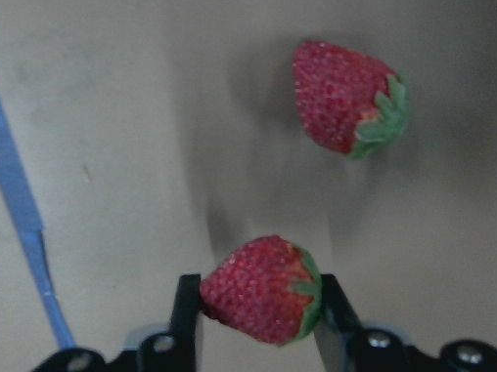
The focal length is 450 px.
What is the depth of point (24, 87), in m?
0.14
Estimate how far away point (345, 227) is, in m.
0.17
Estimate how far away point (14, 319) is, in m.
0.17
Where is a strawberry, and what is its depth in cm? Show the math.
Pixel: (350, 98)
Edges: (295, 86), (406, 121)
Span in the image = sqrt((406 - 295)^2 + (121 - 86)^2) = 116 px
Physical span: about 3.4 cm
Distance = focal length * physical span / span in the image = 450 * 3.4 / 116 = 13.2 cm
